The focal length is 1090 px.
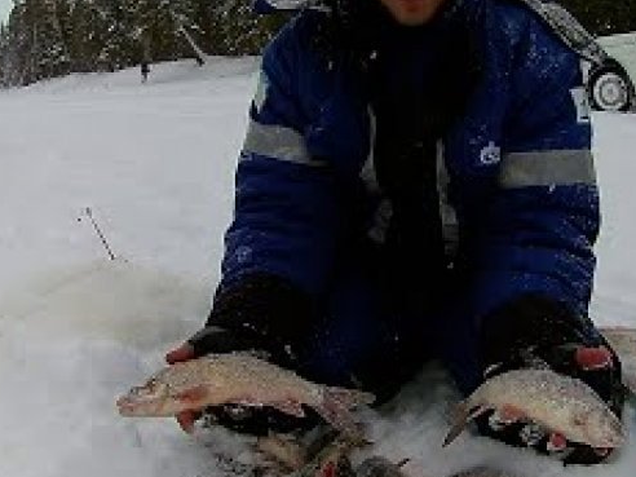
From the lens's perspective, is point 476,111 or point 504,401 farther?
point 476,111

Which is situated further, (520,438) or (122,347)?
(122,347)

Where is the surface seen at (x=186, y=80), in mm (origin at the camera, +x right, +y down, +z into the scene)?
(-4286, -5190, 36576)

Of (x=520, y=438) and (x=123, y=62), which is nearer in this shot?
(x=520, y=438)

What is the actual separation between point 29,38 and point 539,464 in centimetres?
7483

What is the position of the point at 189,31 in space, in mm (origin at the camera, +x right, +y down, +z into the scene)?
(-5087, -8243, 44280)

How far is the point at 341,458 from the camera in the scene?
2951 mm

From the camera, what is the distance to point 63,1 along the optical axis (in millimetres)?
60608

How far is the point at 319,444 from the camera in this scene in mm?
3037

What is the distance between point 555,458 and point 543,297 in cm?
45

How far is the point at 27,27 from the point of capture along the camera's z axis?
73.4 meters

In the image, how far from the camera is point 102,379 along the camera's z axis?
11.2ft

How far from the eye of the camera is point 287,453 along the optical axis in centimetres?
297

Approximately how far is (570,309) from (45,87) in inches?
1752

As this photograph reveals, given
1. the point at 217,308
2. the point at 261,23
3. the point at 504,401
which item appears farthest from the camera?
the point at 261,23

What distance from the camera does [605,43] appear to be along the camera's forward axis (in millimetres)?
15355

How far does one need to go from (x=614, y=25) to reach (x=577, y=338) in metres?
26.8

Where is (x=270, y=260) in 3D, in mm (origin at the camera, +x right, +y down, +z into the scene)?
(-140, 66, 3308)

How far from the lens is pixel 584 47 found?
350cm

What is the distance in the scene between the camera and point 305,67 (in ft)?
11.3

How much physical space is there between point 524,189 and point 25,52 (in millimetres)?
78806

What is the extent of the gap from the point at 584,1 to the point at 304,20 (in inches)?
1018

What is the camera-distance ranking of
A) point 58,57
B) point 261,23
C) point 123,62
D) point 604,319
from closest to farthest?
1. point 604,319
2. point 261,23
3. point 123,62
4. point 58,57
